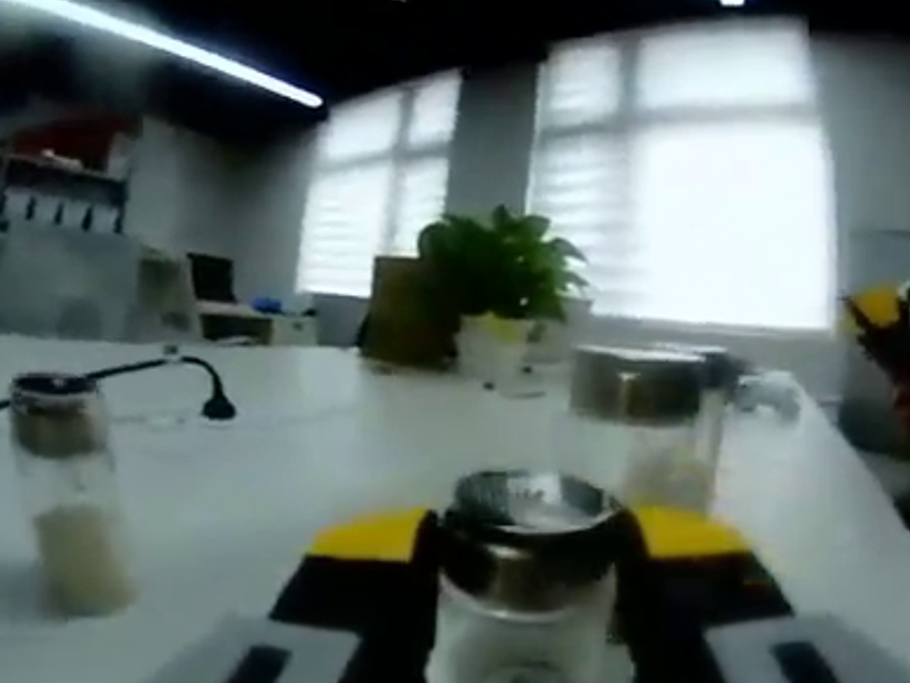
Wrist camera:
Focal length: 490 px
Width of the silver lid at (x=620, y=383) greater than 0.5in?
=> Yes.
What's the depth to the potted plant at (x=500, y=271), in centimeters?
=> 103cm.
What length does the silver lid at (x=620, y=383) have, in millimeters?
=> Estimated 52mm.
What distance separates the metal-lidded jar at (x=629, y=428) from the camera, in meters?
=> 0.17m or so.
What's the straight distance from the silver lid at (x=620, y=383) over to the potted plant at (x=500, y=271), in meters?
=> About 0.86m, straight-line.
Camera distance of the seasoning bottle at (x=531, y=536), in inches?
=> Approximately 4in.
